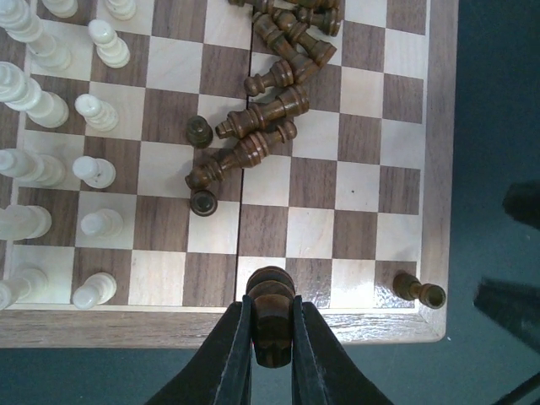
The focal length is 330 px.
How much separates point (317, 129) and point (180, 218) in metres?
0.099

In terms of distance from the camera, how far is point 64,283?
17.6cm

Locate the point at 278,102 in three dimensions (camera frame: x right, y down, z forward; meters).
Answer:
(0.004, -0.058, 0.187)

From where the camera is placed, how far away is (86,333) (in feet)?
0.583

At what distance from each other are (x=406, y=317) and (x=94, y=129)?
0.221 metres

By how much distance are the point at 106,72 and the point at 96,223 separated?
0.088m

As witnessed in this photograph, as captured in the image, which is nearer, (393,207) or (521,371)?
(393,207)

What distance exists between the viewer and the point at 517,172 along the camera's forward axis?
0.866 ft

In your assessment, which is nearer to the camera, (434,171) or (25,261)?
(25,261)

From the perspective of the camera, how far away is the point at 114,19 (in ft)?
0.606

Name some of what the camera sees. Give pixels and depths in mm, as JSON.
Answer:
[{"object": "board", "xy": [363, 194], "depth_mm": 211}]

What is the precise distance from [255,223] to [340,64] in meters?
0.115

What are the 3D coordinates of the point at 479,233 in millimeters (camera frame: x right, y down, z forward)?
(163, 22, 256)

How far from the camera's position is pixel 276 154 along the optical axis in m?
0.200

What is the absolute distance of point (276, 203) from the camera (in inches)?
7.85

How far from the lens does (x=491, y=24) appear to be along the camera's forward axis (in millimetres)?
263

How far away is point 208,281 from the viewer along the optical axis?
0.190 metres
